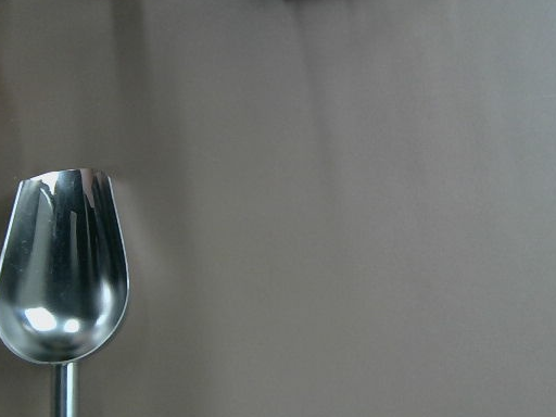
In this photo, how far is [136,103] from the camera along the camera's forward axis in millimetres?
413

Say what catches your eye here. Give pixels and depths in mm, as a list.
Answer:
- metal scoop [60,279]: 376 mm

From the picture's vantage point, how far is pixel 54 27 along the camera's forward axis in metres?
0.418

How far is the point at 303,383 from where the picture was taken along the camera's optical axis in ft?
1.288

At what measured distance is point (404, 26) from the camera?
41.7 centimetres

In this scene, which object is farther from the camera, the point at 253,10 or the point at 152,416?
the point at 253,10

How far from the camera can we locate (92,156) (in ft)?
1.342

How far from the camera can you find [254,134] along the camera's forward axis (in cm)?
41.0

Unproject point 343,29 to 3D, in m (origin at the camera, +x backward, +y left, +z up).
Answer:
(-0.417, -0.054, 0.148)

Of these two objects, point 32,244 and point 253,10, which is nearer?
point 32,244

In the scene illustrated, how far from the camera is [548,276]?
39.8cm

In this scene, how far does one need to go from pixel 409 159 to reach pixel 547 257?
0.135m

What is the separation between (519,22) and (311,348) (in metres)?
0.319

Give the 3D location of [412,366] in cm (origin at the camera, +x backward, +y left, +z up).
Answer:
(-39.3, -10.5, -12.4)

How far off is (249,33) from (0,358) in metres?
0.328

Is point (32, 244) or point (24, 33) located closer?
point (32, 244)

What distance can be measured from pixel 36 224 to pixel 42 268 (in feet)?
0.115

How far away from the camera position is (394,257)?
15.76 inches
